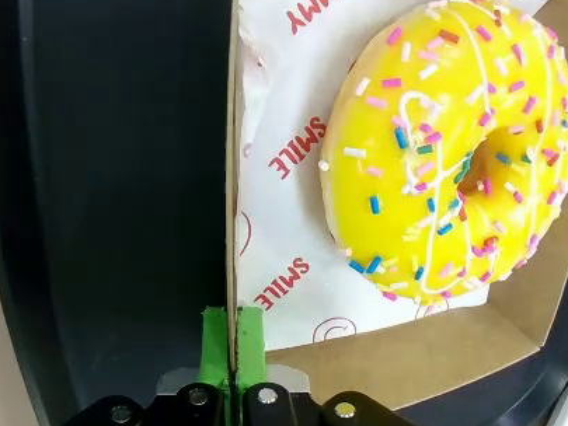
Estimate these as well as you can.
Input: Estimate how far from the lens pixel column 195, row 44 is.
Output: 13.8 centimeters
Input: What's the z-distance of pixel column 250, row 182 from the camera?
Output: 14.2 centimeters
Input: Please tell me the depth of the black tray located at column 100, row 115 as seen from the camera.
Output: 13.9 centimeters
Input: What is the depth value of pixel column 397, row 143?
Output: 11.2 centimeters
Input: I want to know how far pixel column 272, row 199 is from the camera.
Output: 14.5 centimeters
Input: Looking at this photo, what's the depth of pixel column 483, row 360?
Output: 17.2 centimeters
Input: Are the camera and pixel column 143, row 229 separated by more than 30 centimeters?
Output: nope
